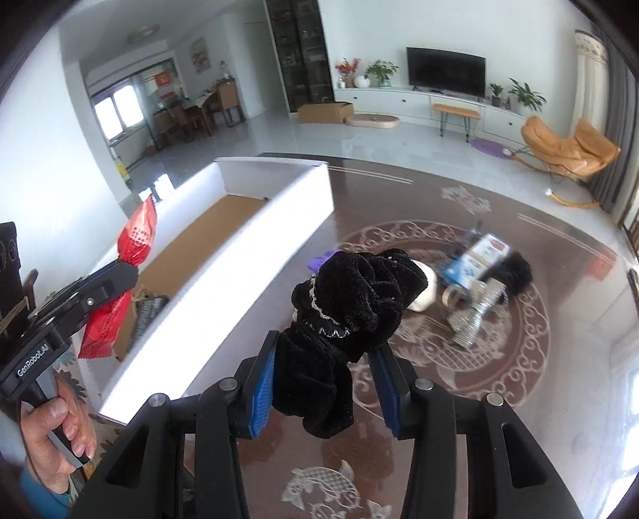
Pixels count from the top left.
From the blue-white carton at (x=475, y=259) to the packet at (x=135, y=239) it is 39.8 cm.
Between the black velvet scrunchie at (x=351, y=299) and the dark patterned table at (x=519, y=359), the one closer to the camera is the black velvet scrunchie.
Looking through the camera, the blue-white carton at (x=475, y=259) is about 31.6 cm away.
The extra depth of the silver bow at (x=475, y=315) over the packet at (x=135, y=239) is 11.4 cm.
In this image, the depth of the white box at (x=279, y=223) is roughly 35.5 cm.
